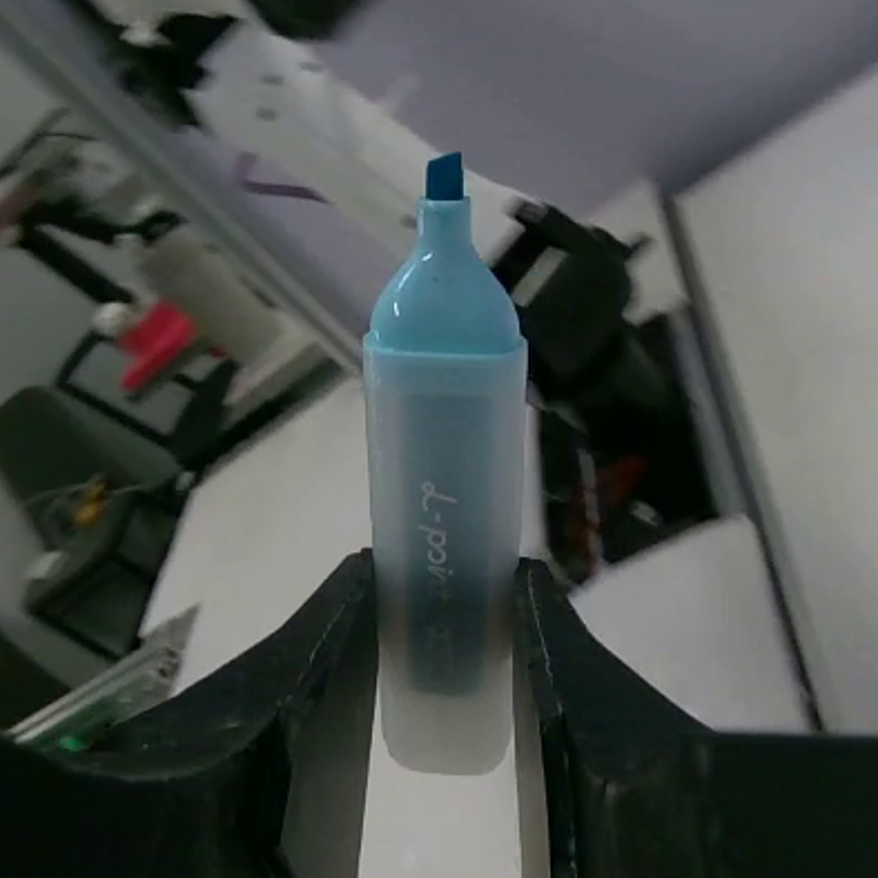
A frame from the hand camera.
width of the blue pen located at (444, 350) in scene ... 2 cm
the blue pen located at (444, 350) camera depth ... 12 cm
